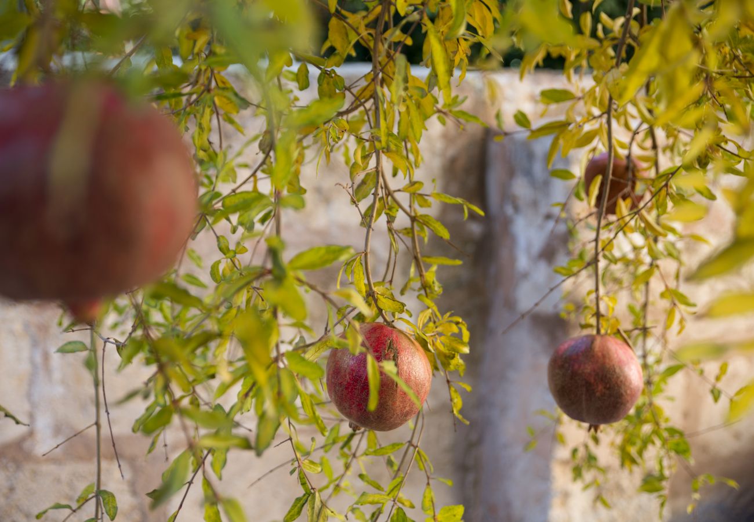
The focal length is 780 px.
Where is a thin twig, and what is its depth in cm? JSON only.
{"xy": [108, 412], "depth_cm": 68.7}
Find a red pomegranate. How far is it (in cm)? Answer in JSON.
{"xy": [389, 391], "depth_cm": 59.6}
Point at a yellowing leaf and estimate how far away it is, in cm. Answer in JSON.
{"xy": [439, 60], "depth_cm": 52.0}
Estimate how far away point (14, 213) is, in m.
0.356
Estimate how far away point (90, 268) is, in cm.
36.5
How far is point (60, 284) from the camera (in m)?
0.366
